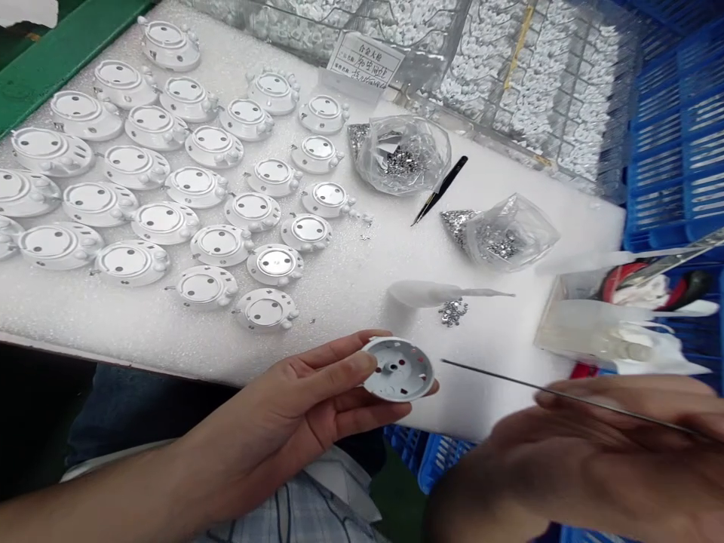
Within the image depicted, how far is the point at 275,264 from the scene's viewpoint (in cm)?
17.1

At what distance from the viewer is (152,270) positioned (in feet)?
0.47

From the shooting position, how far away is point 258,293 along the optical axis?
6.69 inches

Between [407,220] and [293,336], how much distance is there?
0.18m

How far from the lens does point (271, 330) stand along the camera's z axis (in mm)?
170

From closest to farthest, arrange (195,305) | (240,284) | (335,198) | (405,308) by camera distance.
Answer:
(195,305) < (240,284) < (335,198) < (405,308)

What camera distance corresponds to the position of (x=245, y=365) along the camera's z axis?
168 mm

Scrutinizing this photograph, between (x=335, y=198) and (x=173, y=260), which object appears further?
(x=335, y=198)

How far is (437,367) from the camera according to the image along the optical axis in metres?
0.23

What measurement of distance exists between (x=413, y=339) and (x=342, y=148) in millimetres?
244

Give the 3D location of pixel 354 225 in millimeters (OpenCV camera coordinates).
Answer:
(-7, -56, 220)

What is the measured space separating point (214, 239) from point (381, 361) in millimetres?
157

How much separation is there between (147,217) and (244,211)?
65 millimetres

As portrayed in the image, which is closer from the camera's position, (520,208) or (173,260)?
(173,260)

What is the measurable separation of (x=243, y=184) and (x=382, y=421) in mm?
243

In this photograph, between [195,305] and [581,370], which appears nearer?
[195,305]

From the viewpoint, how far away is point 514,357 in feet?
0.85

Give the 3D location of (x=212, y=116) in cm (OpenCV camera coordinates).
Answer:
(-12.5, -17.3, 18.5)

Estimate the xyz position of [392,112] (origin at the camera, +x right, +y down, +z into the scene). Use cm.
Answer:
(3.1, -22.3, 26.4)

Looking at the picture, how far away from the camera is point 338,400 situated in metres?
0.15

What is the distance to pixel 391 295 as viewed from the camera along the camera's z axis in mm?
220

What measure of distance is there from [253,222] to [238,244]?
2.5 centimetres

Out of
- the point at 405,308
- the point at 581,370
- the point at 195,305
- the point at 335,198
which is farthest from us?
the point at 581,370
